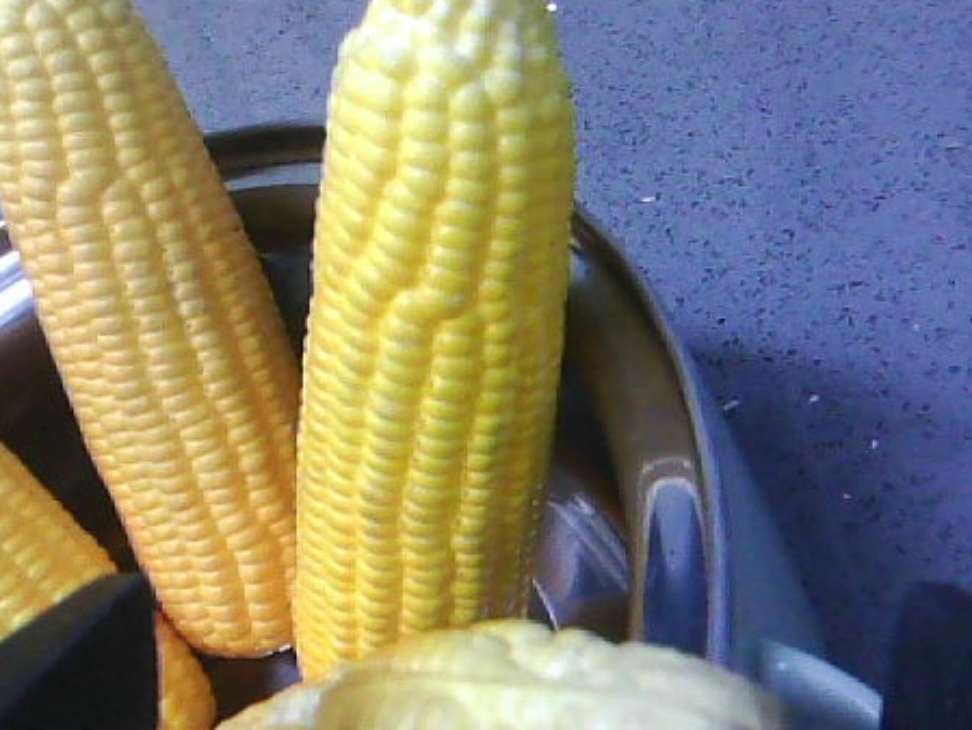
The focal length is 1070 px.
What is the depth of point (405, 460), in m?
0.191
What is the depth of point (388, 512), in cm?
19.7
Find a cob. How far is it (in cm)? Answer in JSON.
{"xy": [442, 211], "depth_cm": 16.9}
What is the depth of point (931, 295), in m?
0.340
